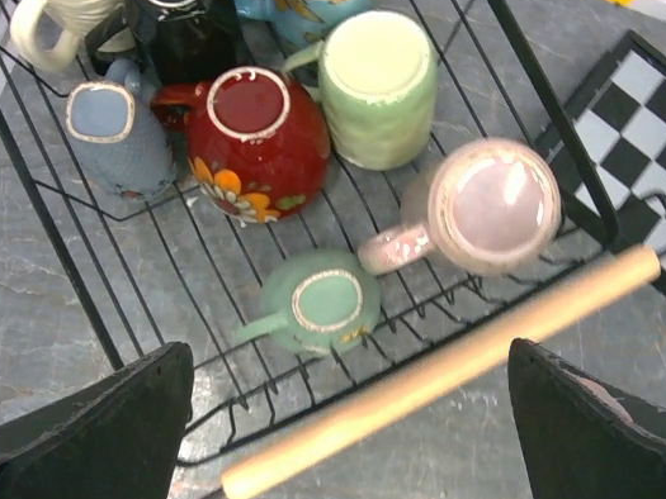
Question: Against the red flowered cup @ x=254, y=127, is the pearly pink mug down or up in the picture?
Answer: down

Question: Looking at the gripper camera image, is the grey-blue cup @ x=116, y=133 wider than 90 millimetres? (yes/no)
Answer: No

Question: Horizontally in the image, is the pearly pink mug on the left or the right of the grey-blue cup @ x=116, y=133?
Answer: right

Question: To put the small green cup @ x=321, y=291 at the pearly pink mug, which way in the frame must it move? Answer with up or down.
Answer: up

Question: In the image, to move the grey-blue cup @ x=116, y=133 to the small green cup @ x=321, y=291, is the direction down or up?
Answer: down

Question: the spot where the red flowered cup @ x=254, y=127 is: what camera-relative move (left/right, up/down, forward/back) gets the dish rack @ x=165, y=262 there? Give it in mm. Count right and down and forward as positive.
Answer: 92, -87, -94

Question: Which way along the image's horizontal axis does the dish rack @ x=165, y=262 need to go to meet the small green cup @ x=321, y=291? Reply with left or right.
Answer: right

